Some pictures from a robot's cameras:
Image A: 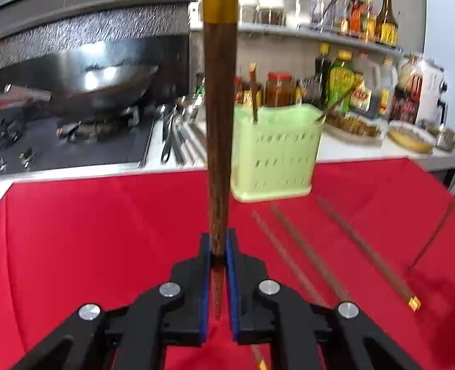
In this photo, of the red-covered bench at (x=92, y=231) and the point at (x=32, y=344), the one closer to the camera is the point at (x=32, y=344).
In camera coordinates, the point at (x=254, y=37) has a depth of 76.1 cm.
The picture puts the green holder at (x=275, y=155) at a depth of 38.4 cm.
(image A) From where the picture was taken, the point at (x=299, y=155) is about 39.4 cm away.
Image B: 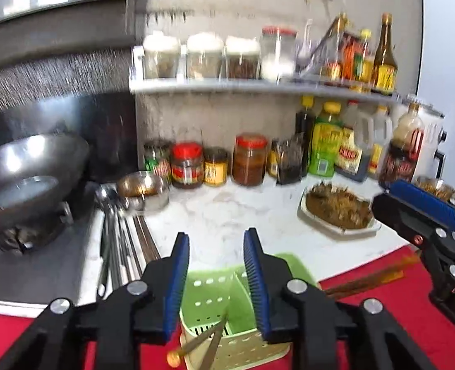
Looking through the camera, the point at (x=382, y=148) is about 73.6 cm away.
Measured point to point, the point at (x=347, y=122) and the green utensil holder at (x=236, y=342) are 73.9 cm apart.
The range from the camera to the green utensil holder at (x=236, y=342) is 21.6 cm.
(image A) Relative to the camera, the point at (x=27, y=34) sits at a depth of 56.8 cm.
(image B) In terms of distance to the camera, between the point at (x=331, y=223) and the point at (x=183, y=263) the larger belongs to the point at (x=331, y=223).
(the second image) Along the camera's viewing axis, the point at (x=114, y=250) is 44.7 cm out.
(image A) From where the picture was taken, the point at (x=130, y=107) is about 61.1 cm away.
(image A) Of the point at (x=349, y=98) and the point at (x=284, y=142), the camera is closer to the point at (x=284, y=142).
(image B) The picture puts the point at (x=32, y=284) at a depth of 32.5 cm.
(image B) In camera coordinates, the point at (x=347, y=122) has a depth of 74.3 cm.
